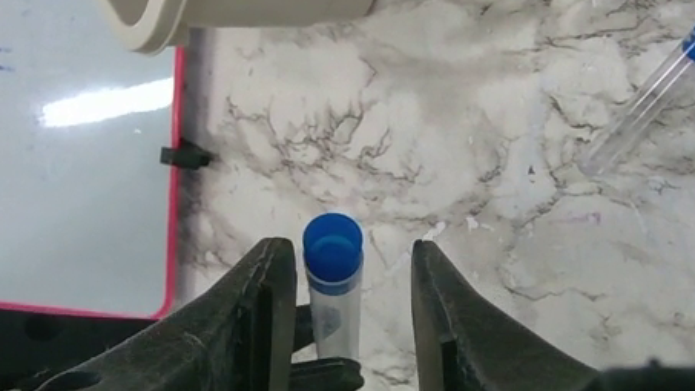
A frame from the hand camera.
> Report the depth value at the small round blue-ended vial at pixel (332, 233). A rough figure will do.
About 14 cm
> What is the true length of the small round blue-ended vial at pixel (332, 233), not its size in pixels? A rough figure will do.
About 2 cm
